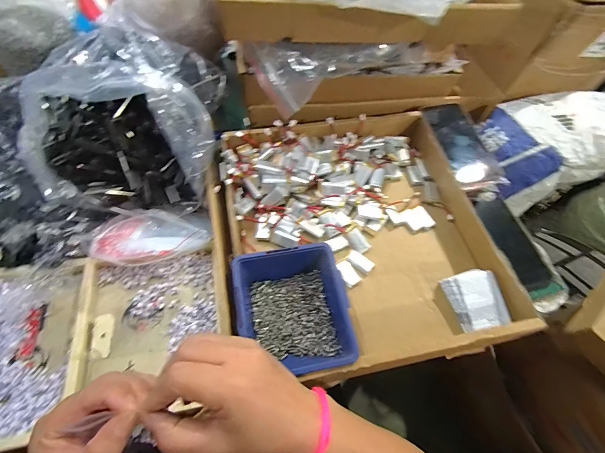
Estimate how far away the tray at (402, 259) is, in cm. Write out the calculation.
Edges: (297, 123), (429, 360)
True span ≈ 38.9 cm
Span in pixels = √((429 - 297)² + (360 - 123)²) = 271 px
Focal length ≈ 310 px
Distance from the camera = focal length × true span / span in pixels = 310 × 38.9 / 271 = 44.5 cm
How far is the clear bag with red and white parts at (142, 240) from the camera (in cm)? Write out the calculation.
Edges: (89, 243), (211, 232)
True span ≈ 16.2 cm
Span in pixels = √((211 - 89)² + (243 - 232)²) = 122 px
Distance from the camera = focal length × true span / span in pixels = 310 × 16.2 / 122 = 41.2 cm
